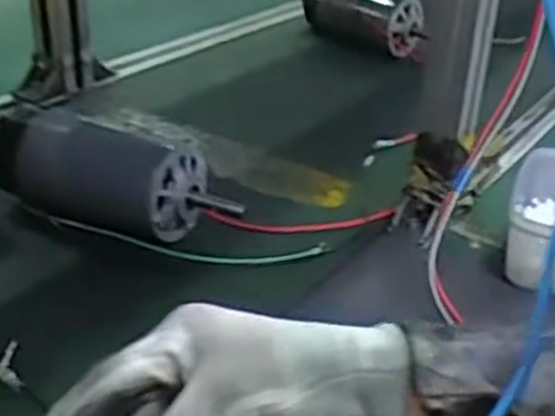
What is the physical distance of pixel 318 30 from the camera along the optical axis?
3.787 ft

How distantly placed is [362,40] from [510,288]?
1.853ft

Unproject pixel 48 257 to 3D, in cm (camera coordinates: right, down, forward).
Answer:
(-17.3, 4.0, 68.3)

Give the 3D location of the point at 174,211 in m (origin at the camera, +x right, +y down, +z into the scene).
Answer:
(-0.079, 0.003, 0.679)

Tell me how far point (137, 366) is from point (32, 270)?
1.059 ft

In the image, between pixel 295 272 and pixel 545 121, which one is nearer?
pixel 295 272

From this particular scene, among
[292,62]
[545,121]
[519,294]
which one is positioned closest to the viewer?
[519,294]

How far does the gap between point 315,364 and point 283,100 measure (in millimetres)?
727

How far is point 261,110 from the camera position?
1064 mm

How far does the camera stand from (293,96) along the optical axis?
3.505 feet

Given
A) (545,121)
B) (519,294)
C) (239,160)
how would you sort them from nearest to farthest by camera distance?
(519,294) → (239,160) → (545,121)

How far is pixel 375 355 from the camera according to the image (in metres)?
0.38

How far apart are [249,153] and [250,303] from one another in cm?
24.2

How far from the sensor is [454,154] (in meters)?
0.69

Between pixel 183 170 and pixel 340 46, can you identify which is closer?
pixel 183 170

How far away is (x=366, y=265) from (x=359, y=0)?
56.0 centimetres

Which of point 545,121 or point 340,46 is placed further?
point 340,46

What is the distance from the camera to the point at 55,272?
66.4 cm

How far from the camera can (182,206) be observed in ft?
2.25

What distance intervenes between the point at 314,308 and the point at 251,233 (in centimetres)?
9.2

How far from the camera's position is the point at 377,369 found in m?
0.38

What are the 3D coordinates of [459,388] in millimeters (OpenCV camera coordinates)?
(83, 82, 364)

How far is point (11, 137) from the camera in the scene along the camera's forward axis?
0.74 meters
